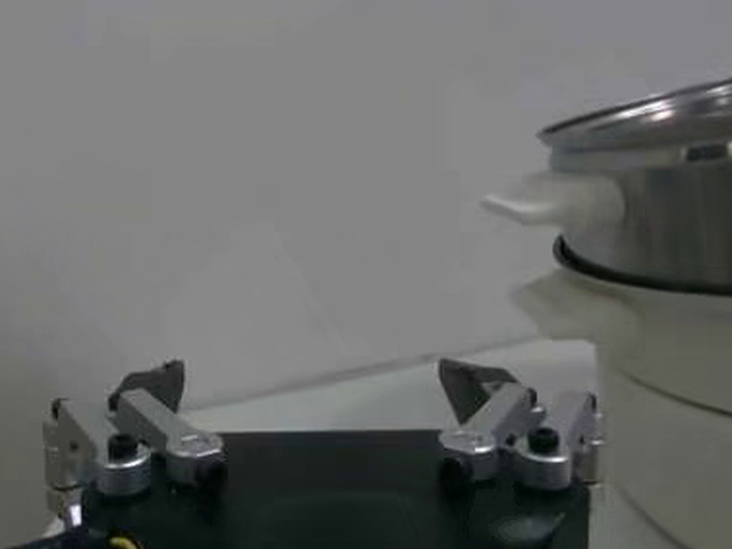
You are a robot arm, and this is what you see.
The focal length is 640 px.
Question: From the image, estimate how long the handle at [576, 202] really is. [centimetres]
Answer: Looks like 6.9 cm.

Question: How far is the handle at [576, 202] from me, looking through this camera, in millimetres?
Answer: Around 295 mm.

